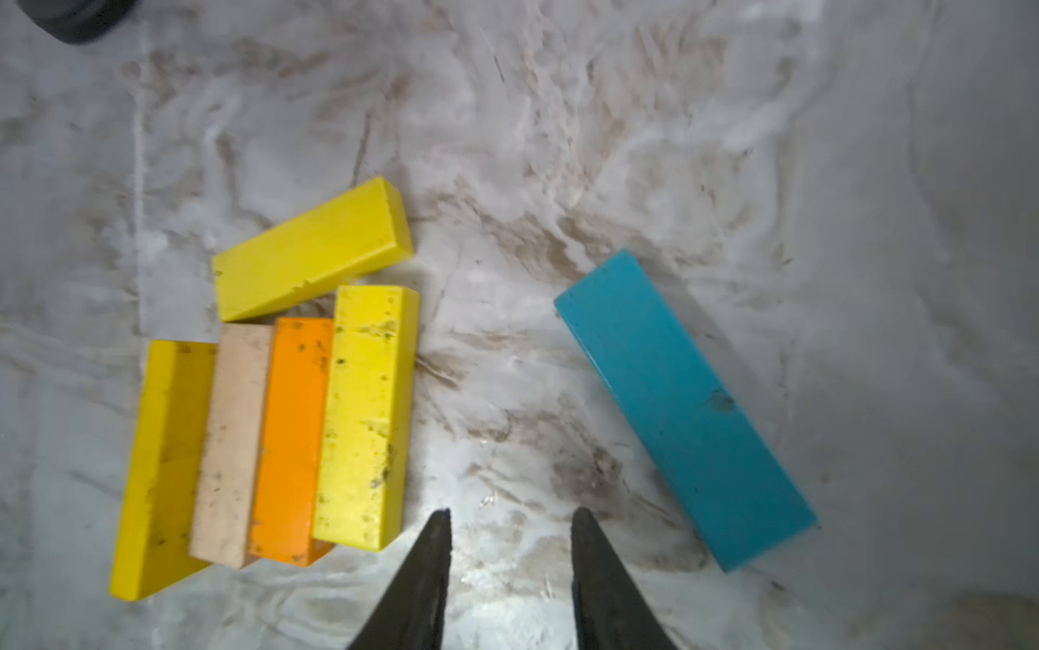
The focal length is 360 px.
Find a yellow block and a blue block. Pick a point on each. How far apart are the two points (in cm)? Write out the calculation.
Yellow block: pixel (344, 240), depth ≈ 14.7 cm
Blue block: pixel (744, 504), depth ≈ 10.2 cm
Gap across the image ≈ 15.4 cm
Depth gap = 14.7 - 10.2 = 4.5 cm
Total distance = √(gap across the image² + depth gap²) = √(15.4² + 4.5²) = 16.0 cm
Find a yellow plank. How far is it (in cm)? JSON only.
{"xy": [153, 563], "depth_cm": 14.0}
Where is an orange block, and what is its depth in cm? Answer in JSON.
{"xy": [297, 384], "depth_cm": 14.6}
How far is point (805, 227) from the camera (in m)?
0.119
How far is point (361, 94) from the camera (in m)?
0.171
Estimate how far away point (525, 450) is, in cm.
13.3
